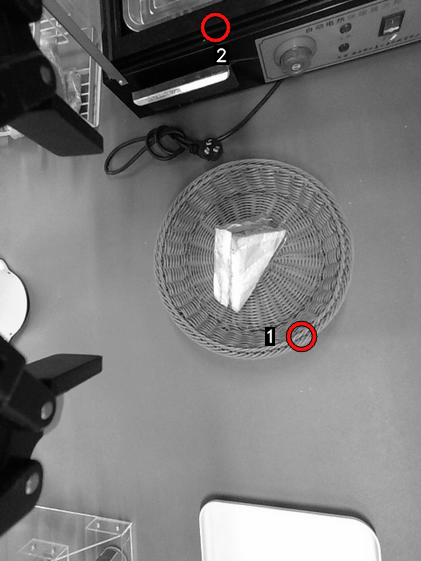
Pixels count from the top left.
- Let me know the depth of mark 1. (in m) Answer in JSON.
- {"value_m": 0.468}
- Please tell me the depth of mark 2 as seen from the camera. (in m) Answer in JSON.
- {"value_m": 0.423}
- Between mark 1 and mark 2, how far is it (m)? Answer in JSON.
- {"value_m": 0.414}
